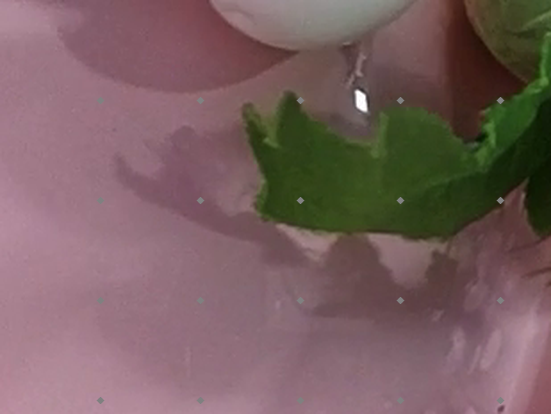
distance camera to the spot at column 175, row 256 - 8.5 cm
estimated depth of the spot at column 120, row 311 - 7.9 cm
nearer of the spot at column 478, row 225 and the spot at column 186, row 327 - the spot at column 186, row 327
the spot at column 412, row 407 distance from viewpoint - 8.9 cm
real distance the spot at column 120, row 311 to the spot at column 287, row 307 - 2.4 cm
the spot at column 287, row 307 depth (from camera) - 8.8 cm
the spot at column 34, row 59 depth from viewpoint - 8.7 cm
